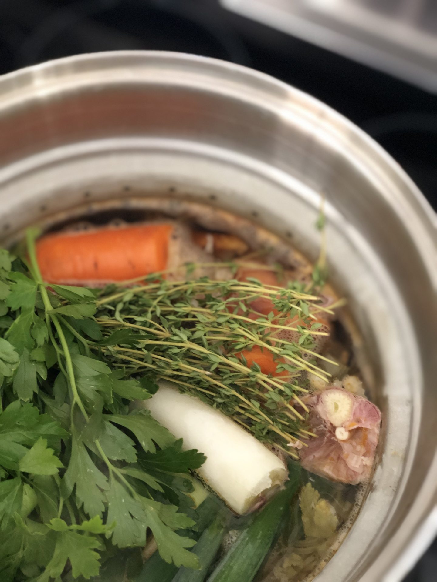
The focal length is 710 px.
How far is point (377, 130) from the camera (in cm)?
43.7
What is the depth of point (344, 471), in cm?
33.3
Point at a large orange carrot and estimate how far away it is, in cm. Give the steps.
Position in the image: (103, 254)
Edge pixels: (38, 262), (167, 247)
Span in the image = sqrt((167 - 38)**2 + (262 - 247)**2) = 130 px
True span ~ 7.3 cm
Depth = focal length * true span / span in the image = 710 * 7.3 / 130 = 39.9 cm
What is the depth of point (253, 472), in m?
0.329
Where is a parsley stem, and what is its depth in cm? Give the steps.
Position in the image: (53, 318)
Edge pixels: (27, 230), (87, 421)
Span in the image = sqrt((87 - 27)**2 + (421 - 230)**2) = 200 px
True span ~ 8.7 cm
Depth = focal length * true span / span in the image = 710 * 8.7 / 200 = 30.9 cm
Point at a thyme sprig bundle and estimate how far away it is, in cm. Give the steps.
Position in the image: (217, 344)
Edge pixels: (96, 302), (327, 380)
Span in the image = sqrt((327 - 96)**2 + (380 - 302)**2) = 244 px
True span ~ 11.5 cm
Depth = focal length * true span / span in the image = 710 * 11.5 / 244 = 33.5 cm
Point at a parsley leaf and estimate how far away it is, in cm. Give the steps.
Position in the image: (146, 519)
Edge pixels: (108, 497), (197, 561)
Span in the image = sqrt((197 - 108)**2 + (561 - 497)**2) = 110 px
True span ~ 4.7 cm
Depth = focal length * true span / span in the image = 710 * 4.7 / 110 = 30.3 cm
